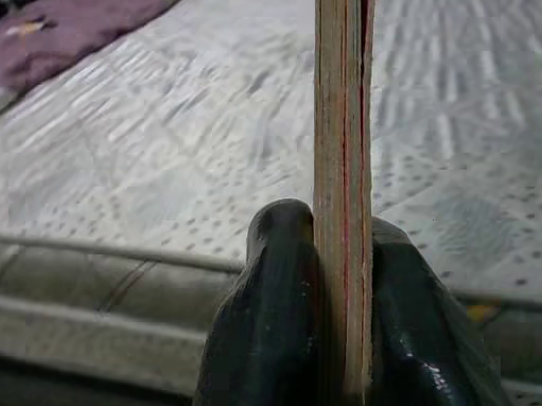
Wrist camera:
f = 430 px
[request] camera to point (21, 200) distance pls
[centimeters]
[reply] 52.2 centimeters.
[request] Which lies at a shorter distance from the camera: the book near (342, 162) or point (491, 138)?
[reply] The book near (342, 162).
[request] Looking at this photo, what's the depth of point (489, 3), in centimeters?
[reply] 78.6 centimeters.
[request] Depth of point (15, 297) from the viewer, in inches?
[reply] 18.8 inches.
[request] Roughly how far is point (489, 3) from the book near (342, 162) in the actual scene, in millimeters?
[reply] 899 millimeters.
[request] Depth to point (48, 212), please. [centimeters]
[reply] 49.6 centimeters.
